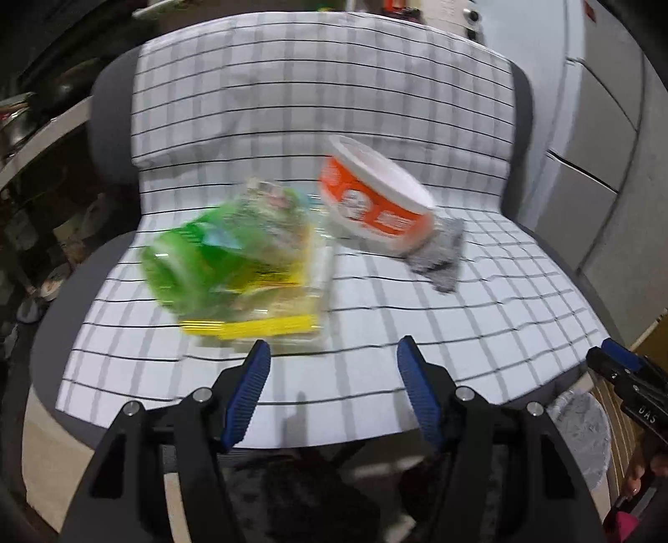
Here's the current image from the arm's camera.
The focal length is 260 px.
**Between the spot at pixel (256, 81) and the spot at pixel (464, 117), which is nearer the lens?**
The nearer one is the spot at pixel (256, 81).

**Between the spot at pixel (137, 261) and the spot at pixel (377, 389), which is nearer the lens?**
The nearer one is the spot at pixel (377, 389).

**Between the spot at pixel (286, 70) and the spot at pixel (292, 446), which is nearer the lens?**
The nearer one is the spot at pixel (292, 446).

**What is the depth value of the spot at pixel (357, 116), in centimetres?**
It's about 34.1 cm away.

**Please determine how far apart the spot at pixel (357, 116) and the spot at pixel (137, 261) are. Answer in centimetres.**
Just about 39.9 cm.

